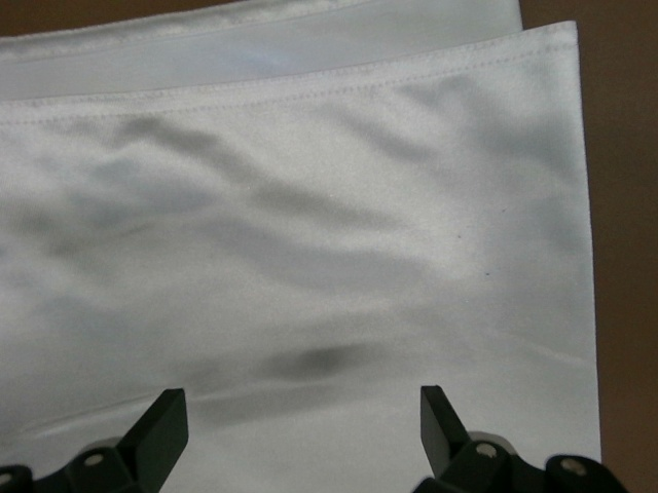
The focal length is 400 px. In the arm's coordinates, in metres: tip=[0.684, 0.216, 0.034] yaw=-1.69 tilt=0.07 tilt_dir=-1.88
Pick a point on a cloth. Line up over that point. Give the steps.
Cloth: pixel (300, 249)
Where the gripper would land: (304, 360)
Error right in the picture ≈ -0.001 m
Error up in the picture ≈ 0.056 m
Picture right, in the arm's axes = (cos(yaw), sin(yaw)) = (cos(-1.69), sin(-1.69)) = (-0.119, -0.993)
Picture up, in the arm's axes = (-sin(yaw), cos(yaw)) = (0.993, -0.119)
Move = error right * picture right + error up * picture up = -0.001 * (-0.119, -0.993) + 0.056 * (0.993, -0.119) = (0.056, -0.006) m
Goal = tip + move = (0.684, 0.216) + (0.056, -0.006) = (0.740, 0.210) m
Distance to move = sqrt(0.056^2 + (-0.006)^2) = 0.056 m
Lined up already (within 0.02 m)? 0.056 >= 0.02, so no
